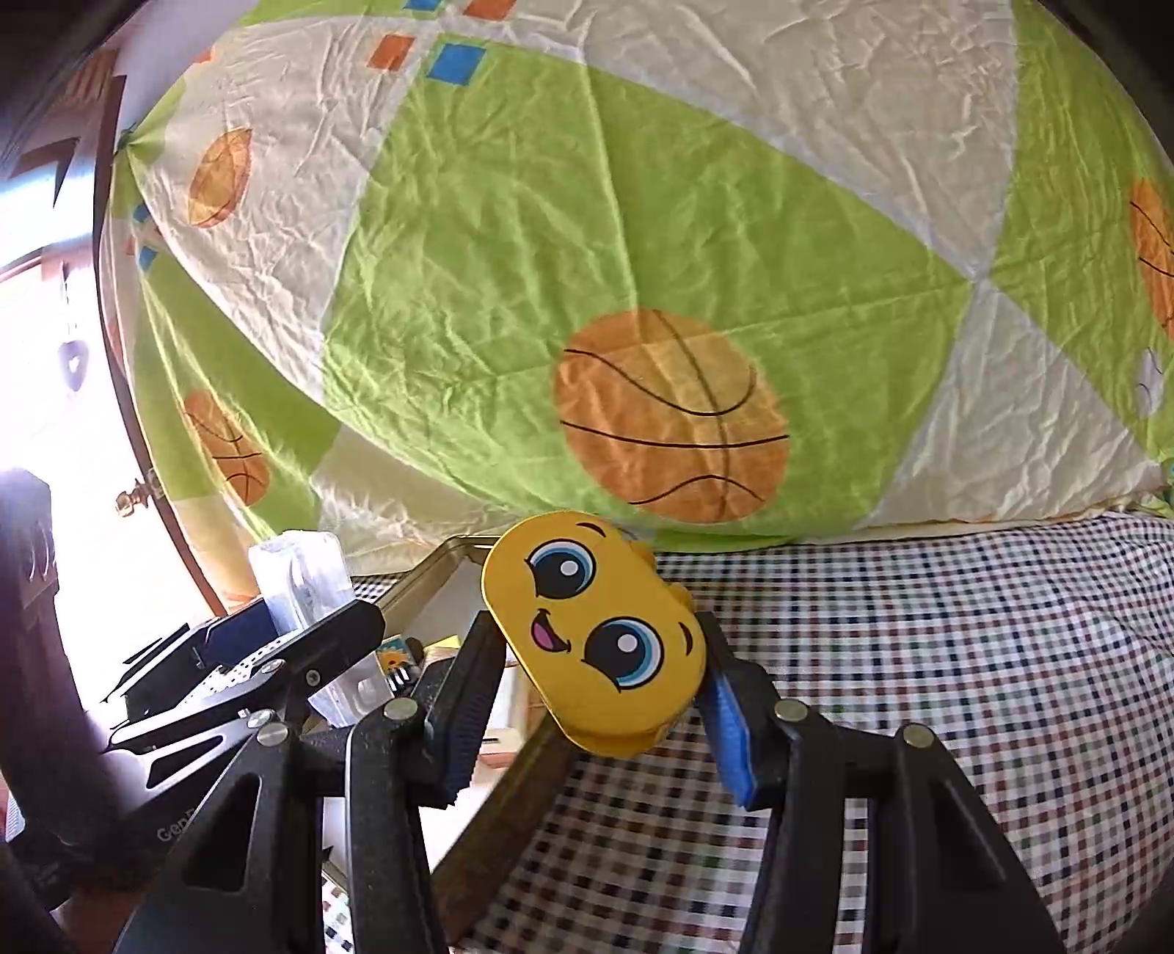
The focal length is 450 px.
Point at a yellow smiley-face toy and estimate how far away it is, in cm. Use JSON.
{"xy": [609, 641], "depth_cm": 9.3}
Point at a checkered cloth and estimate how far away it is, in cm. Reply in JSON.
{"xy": [939, 641], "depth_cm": 21.5}
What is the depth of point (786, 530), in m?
0.318
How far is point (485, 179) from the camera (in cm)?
23.7
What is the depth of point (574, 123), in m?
0.209
